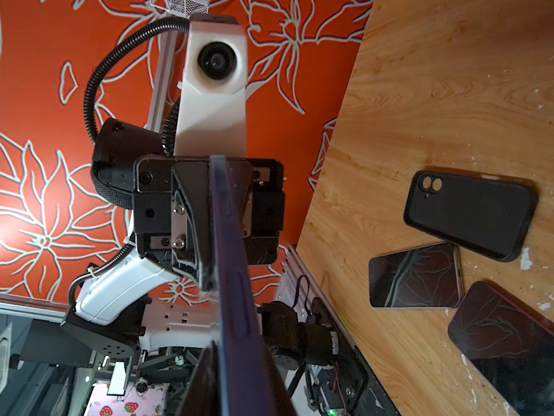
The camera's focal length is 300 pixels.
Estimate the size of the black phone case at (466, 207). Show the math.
True span ≈ 15.1 cm
Edge pixels: (410, 189), (528, 228)
Span in the image = √((528 - 410)² + (228 - 189)²) = 124 px
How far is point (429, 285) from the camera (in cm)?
36.6
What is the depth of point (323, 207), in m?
0.69
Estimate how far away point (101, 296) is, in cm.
37.8
